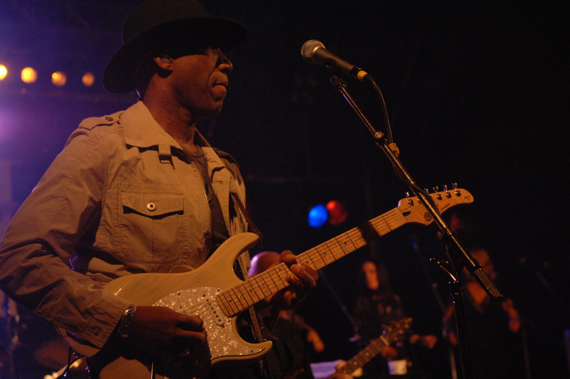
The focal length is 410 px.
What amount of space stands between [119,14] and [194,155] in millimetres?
5688

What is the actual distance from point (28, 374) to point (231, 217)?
17.8 feet

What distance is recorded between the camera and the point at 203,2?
6816mm

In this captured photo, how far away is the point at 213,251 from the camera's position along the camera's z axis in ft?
8.18

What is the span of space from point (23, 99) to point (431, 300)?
9.16 metres

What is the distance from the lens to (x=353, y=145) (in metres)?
10.2

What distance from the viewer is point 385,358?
271 inches

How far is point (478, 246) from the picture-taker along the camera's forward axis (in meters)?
8.01

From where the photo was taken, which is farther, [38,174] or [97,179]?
[38,174]

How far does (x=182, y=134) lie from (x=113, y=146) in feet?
1.83

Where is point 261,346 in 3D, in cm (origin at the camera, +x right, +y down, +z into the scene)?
(-12, 77, 202)

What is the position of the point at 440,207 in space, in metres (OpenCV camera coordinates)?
(0.94, 0.11, 2.49)

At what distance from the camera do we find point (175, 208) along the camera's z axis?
7.52ft

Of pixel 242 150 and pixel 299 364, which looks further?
pixel 242 150

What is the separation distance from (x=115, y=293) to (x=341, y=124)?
28.1 feet

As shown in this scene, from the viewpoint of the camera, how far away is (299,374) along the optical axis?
352cm

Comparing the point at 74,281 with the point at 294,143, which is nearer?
the point at 74,281

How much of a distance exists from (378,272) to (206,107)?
700 centimetres

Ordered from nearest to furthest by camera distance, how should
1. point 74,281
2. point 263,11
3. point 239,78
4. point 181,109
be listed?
point 74,281
point 181,109
point 263,11
point 239,78

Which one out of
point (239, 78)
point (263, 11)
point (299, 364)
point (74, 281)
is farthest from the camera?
point (239, 78)

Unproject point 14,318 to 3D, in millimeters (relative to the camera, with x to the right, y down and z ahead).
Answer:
(-4068, 1932, 6191)

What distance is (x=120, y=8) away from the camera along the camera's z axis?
7.05 metres

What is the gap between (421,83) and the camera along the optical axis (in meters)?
8.30
